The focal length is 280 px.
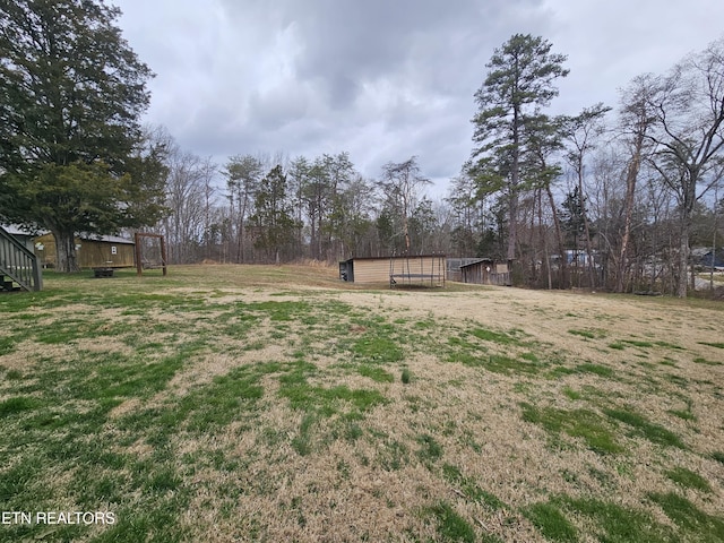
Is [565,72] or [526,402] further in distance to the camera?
[565,72]

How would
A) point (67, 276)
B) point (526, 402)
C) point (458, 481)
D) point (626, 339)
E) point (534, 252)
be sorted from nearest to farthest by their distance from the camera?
point (458, 481)
point (526, 402)
point (626, 339)
point (67, 276)
point (534, 252)

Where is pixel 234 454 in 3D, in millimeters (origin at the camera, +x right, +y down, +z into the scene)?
(-900, 1292, 2008)

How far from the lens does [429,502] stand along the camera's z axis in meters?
1.68

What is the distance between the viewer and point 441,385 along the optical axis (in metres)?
3.30

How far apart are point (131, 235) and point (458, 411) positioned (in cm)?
3722

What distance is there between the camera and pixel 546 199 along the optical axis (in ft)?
80.3

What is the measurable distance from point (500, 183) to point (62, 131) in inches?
915

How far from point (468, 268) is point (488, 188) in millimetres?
6423

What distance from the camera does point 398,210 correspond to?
30.5 metres

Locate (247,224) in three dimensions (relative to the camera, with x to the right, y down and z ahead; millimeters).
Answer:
(-12521, -5119, 30969)

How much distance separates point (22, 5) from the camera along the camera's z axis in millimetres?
11219

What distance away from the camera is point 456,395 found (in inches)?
120

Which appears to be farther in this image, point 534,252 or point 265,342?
point 534,252

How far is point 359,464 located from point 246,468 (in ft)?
2.48

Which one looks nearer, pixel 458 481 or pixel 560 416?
pixel 458 481

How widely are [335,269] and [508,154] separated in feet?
52.9

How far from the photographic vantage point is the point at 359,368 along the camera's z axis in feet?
12.0

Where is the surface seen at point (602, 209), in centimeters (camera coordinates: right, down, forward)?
(1801, -462, 2128)

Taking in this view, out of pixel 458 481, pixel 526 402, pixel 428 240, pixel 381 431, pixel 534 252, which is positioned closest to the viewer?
pixel 458 481

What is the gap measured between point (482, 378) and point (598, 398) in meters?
1.20

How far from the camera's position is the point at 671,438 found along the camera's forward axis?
247cm

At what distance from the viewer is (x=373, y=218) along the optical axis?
31766 mm
